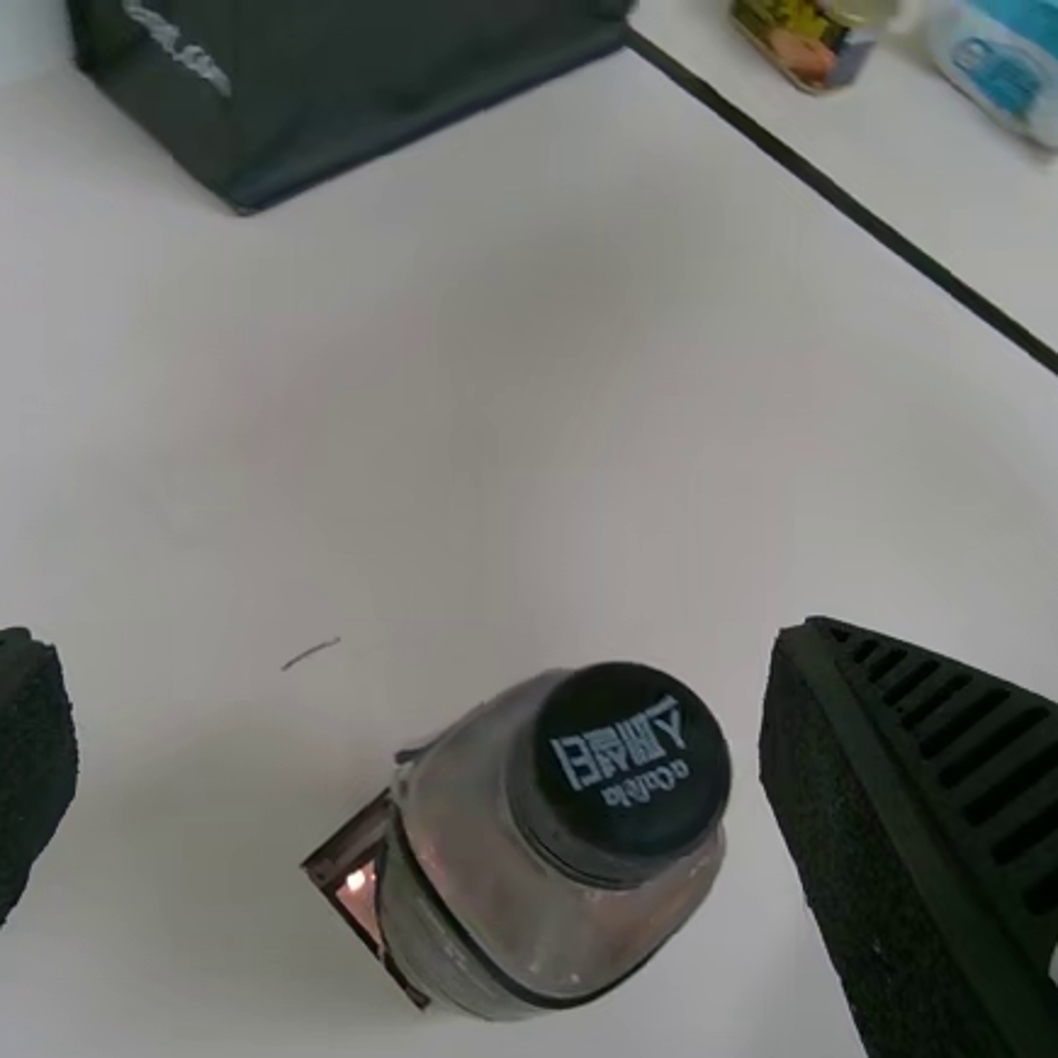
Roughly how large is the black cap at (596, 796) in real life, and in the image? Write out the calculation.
Actual size ≈ 4.0 cm
Opposite edges: (542, 851), (697, 697)
Size in the image = √((697 − 542)² + (851 − 697)²) = 218 px
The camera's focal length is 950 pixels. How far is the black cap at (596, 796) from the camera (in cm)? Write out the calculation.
Distance = focal length × actual size / size in the image = 950 × 4.0 / 218 = 17.4 cm
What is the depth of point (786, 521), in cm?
41.8
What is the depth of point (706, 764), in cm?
17.2
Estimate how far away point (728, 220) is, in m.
0.507
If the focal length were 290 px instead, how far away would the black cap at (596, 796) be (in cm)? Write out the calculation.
Distance = focal length × actual size / size in the image = 290 × 4.0 / 218 = 5.3 cm
